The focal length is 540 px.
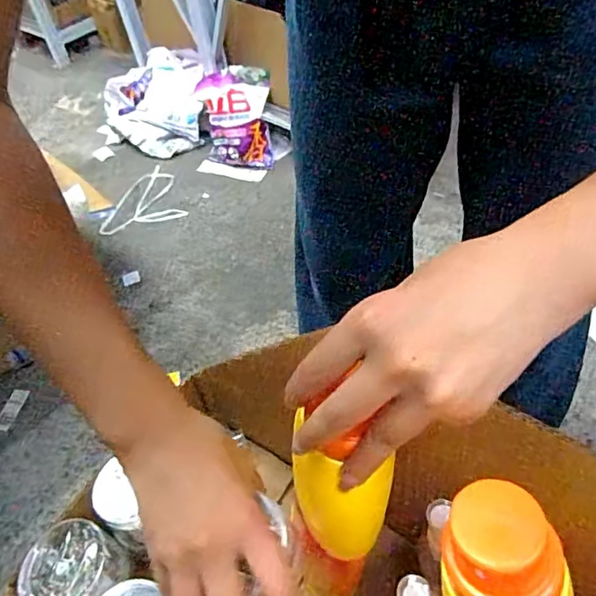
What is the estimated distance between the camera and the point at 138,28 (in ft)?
5.974

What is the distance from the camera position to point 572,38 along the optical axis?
0.449 m

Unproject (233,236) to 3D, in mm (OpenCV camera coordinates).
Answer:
(-168, -163, 1413)

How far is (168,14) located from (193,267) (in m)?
1.015

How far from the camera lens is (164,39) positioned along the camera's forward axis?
72.99 inches

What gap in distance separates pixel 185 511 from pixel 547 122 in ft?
1.440

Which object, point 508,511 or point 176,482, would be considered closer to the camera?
point 508,511

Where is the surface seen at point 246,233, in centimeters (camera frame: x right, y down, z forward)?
(-13.5, -17.0, 140.6)

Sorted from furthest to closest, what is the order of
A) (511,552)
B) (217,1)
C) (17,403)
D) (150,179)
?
1. (150,179)
2. (217,1)
3. (17,403)
4. (511,552)

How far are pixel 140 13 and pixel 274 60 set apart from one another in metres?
0.561

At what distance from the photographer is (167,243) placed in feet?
4.798

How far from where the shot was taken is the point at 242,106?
155.5 centimetres

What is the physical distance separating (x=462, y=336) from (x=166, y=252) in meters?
1.318

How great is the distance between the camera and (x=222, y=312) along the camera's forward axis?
4.133 feet

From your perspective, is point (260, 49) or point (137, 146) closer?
point (260, 49)

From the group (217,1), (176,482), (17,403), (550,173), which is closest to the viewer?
(176,482)

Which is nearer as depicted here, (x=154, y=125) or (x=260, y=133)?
(x=260, y=133)

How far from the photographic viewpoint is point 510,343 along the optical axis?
0.658 ft

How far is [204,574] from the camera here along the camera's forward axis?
0.924ft

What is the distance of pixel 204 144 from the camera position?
171.5 centimetres

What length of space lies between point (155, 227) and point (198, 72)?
594 mm

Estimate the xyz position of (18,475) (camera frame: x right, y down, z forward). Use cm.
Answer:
(-52.8, 33.4, 104.2)

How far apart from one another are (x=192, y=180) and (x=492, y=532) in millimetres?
1578
